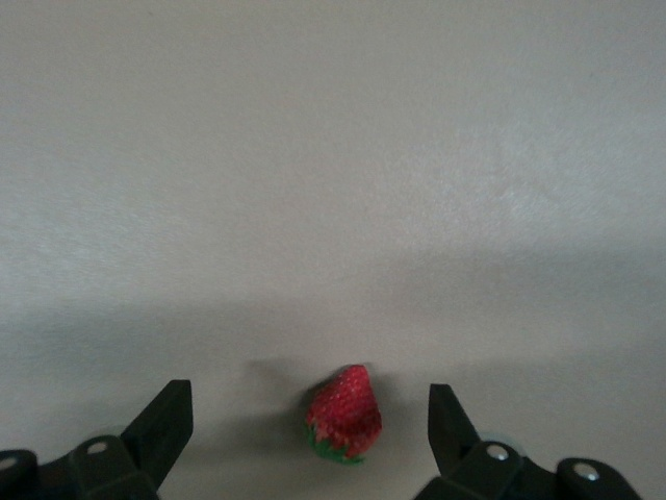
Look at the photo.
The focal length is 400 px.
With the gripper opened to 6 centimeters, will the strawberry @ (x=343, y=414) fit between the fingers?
Yes
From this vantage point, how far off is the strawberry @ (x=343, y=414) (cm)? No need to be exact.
16
